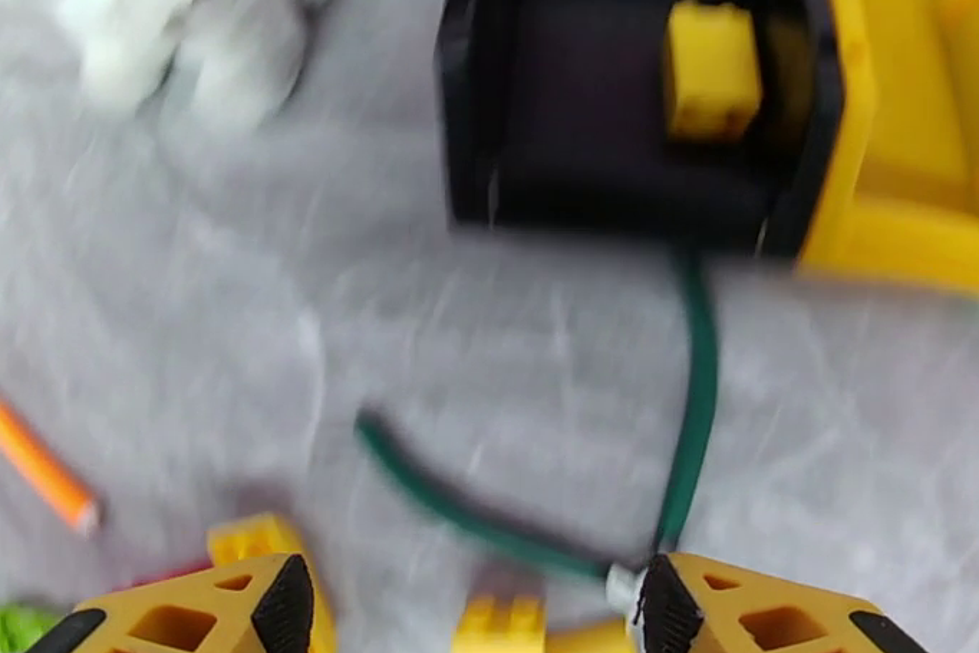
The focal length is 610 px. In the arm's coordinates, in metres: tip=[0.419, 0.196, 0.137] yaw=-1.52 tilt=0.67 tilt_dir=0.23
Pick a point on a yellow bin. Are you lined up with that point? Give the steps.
Yellow bin: pixel (930, 132)
Going straight down, the gripper lands at: (529, 481)
Offset right in the picture ≈ 0.193 m
Offset up in the picture ≈ 0.135 m
Picture right, in the arm's axes = (cos(yaw), sin(yaw)) = (cos(-1.52), sin(-1.52)) = (0.051, -0.999)
Picture up, in the arm's axes = (-sin(yaw), cos(yaw)) = (0.999, 0.051)
Move = offset right * picture right + offset up * picture up = 0.193 * (0.051, -0.999) + 0.135 * (0.999, 0.051) = (0.145, -0.186) m
Goal = tip + move = (0.419, 0.196) + (0.145, -0.186) = (0.564, 0.010) m
Length of the move = sqrt(0.145^2 + (-0.186)^2) = 0.236 m
Lined up (within 0.02 m)? 0.236 >= 0.02, so no
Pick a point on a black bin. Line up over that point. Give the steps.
Black bin: pixel (487, 32)
Going straight down, the gripper lands at: (529, 481)
Offset right in the picture ≈ -0.005 m
Offset up in the picture ≈ 0.141 m
Picture right, in the arm's axes = (cos(yaw), sin(yaw)) = (cos(-1.52), sin(-1.52)) = (0.051, -0.999)
Picture up, in the arm's axes = (-sin(yaw), cos(yaw)) = (0.999, 0.051)
Move = offset right * picture right + offset up * picture up = -0.005 * (0.051, -0.999) + 0.141 * (0.999, 0.051) = (0.141, 0.012) m
Goal = tip + move = (0.419, 0.196) + (0.141, 0.012) = (0.560, 0.208) m
Length of the move = sqrt(0.141^2 + 0.012^2) = 0.142 m
Lined up to begin with (within 0.02 m)? 0.142 >= 0.02, so no
